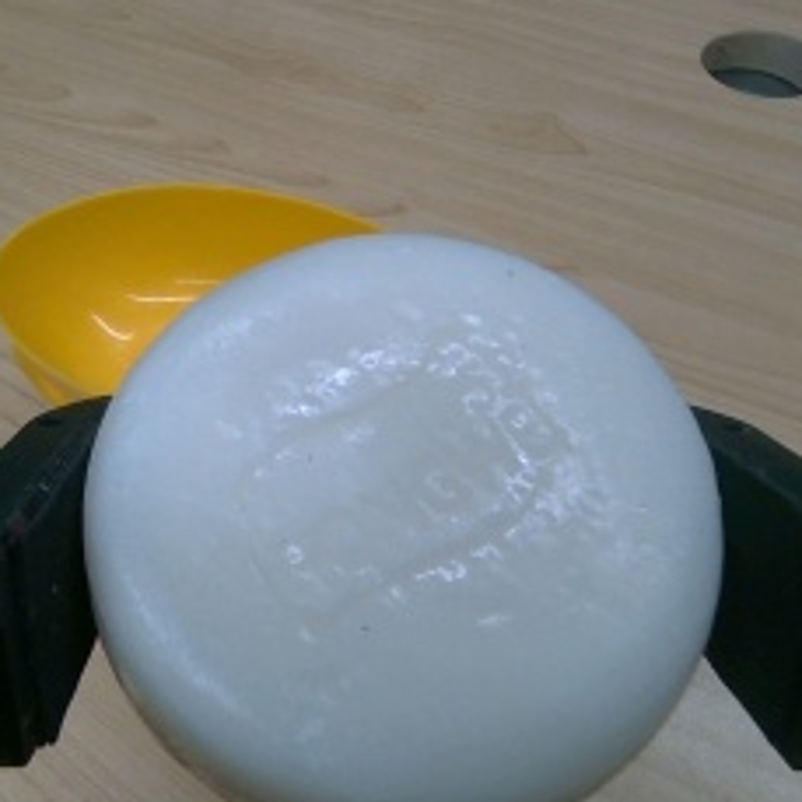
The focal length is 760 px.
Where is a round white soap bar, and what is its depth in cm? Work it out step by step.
Location: (404, 509)
Edge pixels: (85, 535), (719, 535)
Span in pixels = 719 - 85 = 634 px
True span ≈ 6.2 cm
Depth = focal length * true span / span in pixels = 760 * 6.2 / 634 = 7.4 cm
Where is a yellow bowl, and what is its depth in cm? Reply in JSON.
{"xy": [99, 271], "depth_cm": 21.2}
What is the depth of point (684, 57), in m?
0.323
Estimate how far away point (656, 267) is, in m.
0.256
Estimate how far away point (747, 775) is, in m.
0.168
